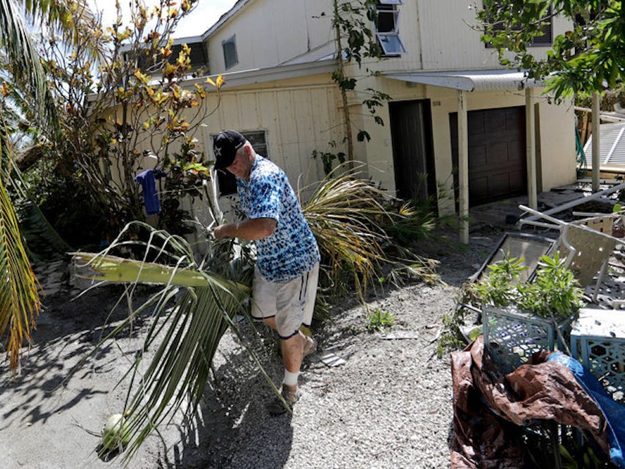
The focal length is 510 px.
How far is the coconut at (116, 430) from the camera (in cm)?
326.0
